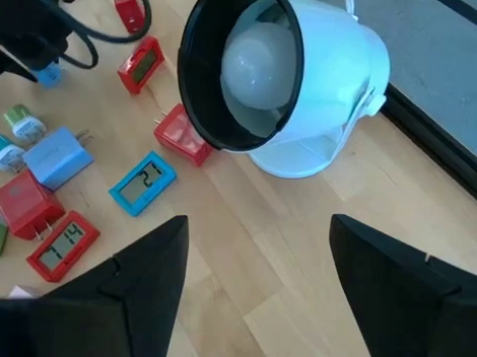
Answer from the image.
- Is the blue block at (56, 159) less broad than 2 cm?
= No.
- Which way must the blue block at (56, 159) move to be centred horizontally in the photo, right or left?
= right
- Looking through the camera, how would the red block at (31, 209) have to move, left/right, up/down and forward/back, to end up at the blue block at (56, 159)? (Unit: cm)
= 1.3 right, 5.0 up, 2.1 forward
